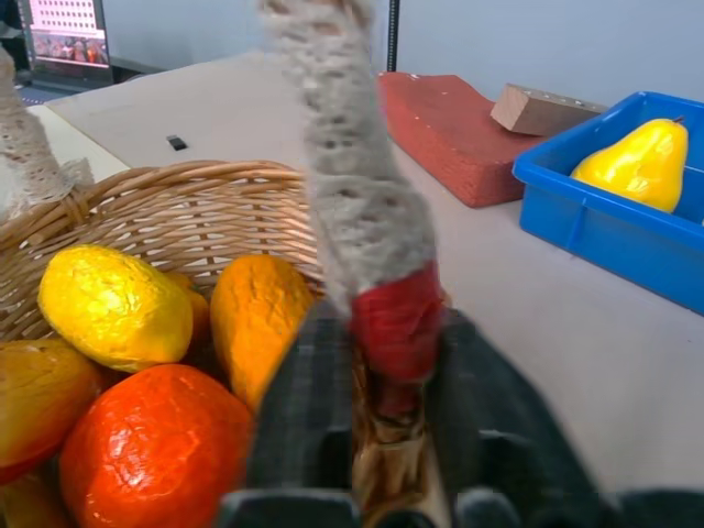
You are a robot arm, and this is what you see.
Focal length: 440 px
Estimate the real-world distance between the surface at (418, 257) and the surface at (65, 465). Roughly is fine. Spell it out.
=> Fourteen centimetres.
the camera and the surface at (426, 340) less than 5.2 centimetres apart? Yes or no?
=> No.
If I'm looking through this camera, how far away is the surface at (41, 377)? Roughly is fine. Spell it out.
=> Fifteen centimetres.
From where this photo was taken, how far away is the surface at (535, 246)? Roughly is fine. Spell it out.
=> Thirty-four centimetres.
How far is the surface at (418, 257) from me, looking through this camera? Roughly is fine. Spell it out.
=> Seven centimetres.
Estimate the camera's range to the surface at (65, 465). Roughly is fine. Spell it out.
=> Fourteen centimetres.
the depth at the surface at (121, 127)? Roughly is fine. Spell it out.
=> Fifty-two centimetres.
